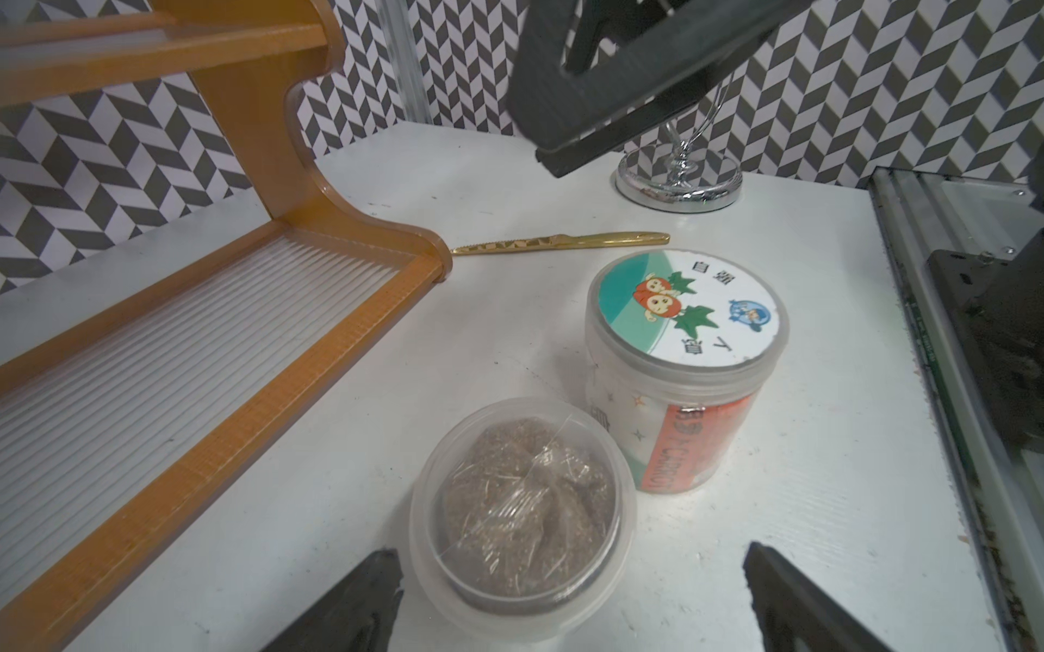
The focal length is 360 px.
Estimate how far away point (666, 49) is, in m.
0.08
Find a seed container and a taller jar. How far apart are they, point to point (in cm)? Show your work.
Seed container: at (522, 511), depth ~ 12.3 cm
Taller jar: at (684, 362), depth ~ 13.8 cm
Offset in the image plane ~ 7.6 cm
Depth offset = 13.8 - 12.3 = 1.5 cm
Distance = sqrt(offset in the image plane**2 + depth offset**2) = sqrt(7.6**2 + 1.5**2) = 7.7 cm
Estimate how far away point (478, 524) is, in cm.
12.1
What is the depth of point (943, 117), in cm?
40.3
